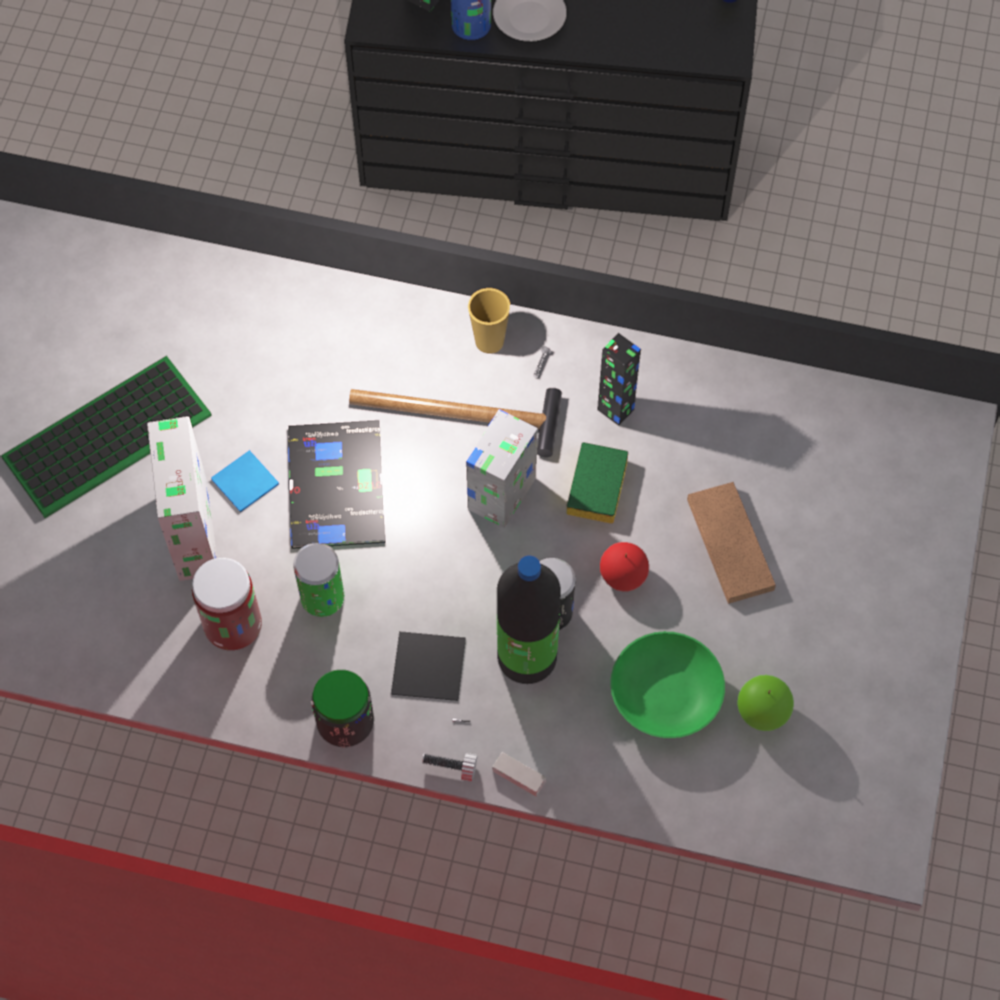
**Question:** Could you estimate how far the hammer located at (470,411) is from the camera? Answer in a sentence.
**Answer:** The range from the camera to the hammer located at (470,411) is 3.08 metres.

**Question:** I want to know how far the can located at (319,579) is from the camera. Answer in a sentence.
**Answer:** The z-distance from the camera to the can located at (319,579) is 2.84 metres.

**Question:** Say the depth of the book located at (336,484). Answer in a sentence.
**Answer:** The book located at (336,484) has a depth from the camera of 3.03 metres.

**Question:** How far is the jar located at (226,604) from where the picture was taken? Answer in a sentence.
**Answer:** The distance from the camera to the jar located at (226,604) is 2.79 metres.

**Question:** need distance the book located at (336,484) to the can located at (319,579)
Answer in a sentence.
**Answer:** The distance from the book located at (336,484) to the can located at (319,579) is 0.24 metres.

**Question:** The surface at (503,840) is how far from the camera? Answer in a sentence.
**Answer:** Along the camera's viewing axis, the surface at (503,840) is 3.72 metres out.

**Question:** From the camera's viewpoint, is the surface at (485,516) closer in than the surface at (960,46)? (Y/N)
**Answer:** Y

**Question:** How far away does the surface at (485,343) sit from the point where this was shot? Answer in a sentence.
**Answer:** The camera's distance to the surface at (485,343) comes out to 3.12 metres.

